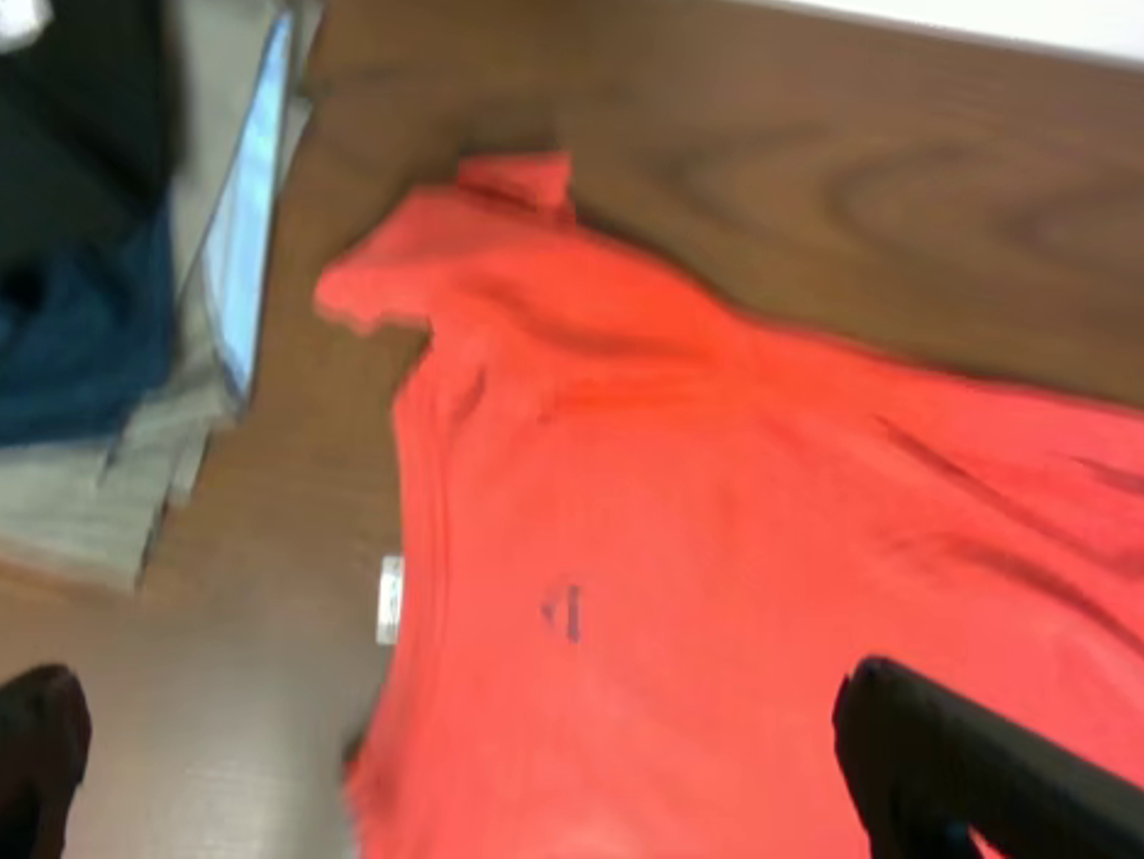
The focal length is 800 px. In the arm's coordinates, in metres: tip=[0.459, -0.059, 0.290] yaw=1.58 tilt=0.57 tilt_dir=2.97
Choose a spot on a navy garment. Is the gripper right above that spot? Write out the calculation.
Navy garment: at (71, 325)
Where the gripper would land: (394, 549)
Gap right in the picture ≈ -0.141 m
Gap up in the picture ≈ 0.098 m
Picture right, in the arm's axes = (cos(yaw), sin(yaw)) = (cos(1.58), sin(1.58)) = (-0.009, 1.000)
Picture up, in the arm's axes = (-sin(yaw), cos(yaw)) = (-1.000, -0.009)
Move = gap right · picture right + gap up · picture up = -0.141 · (-0.009, 1.000) + 0.098 · (-1.000, -0.009) = (-0.097, -0.142) m
Goal = tip + move = (0.459, -0.059) + (-0.097, -0.142) = (0.362, -0.201) m
Distance to move = √((-0.097)² + (-0.142)²) = 0.172 m
Lined up (within 0.02 m)? 0.172 ≥ 0.02, so no
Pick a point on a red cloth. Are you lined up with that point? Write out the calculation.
Red cloth: at (728, 506)
Where the gripper would land: (394, 549)
Gap right in the picture ≈ 0.170 m
Gap up in the picture ≈ 0.022 m
Picture right, in the arm's axes = (cos(yaw), sin(yaw)) = (cos(1.58), sin(1.58)) = (-0.009, 1.000)
Picture up, in the arm's axes = (-sin(yaw), cos(yaw)) = (-1.000, -0.009)
Move = gap right · picture right + gap up · picture up = 0.170 · (-0.009, 1.000) + 0.022 · (-1.000, -0.009) = (-0.024, 0.170) m
Goal = tip + move = (0.459, -0.059) + (-0.024, 0.170) = (0.435, 0.111) m
Distance to move = √((-0.024)² + 0.170²) = 0.172 m
Lined up (within 0.02 m)? 0.172 ≥ 0.02, so no
